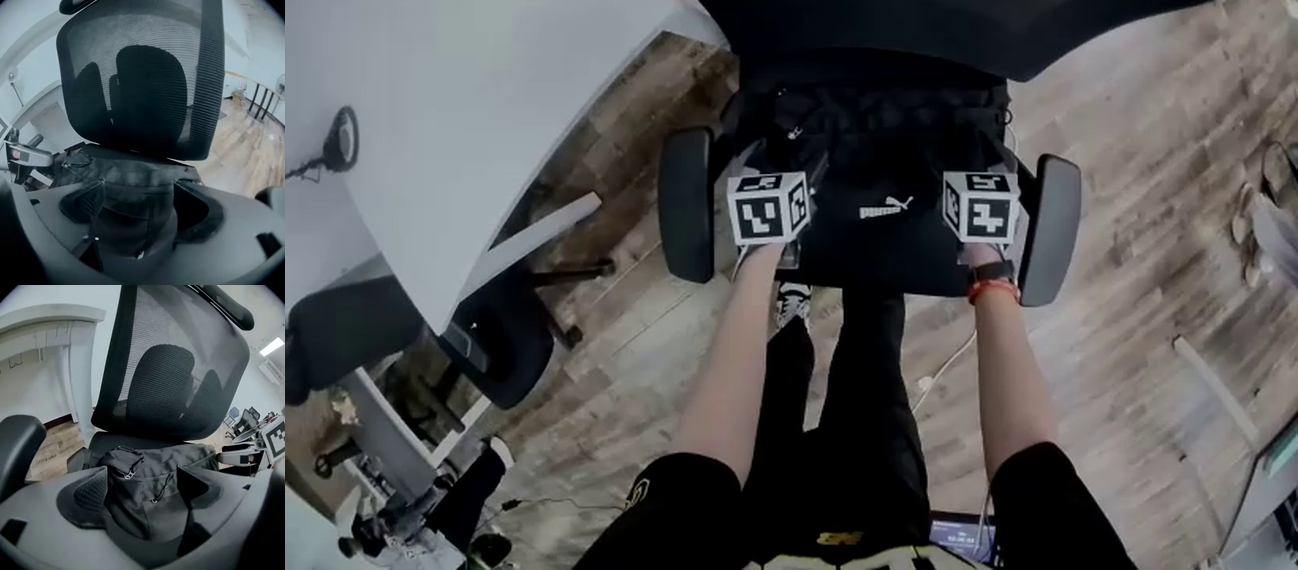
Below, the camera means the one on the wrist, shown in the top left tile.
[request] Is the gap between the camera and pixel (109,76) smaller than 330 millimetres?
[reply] Yes.
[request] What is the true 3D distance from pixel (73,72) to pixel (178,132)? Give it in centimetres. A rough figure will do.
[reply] 33 centimetres.
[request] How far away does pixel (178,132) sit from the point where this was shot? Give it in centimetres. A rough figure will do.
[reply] 18 centimetres.
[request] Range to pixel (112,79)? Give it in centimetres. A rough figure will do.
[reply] 15 centimetres.
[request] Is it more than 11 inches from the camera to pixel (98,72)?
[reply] No.
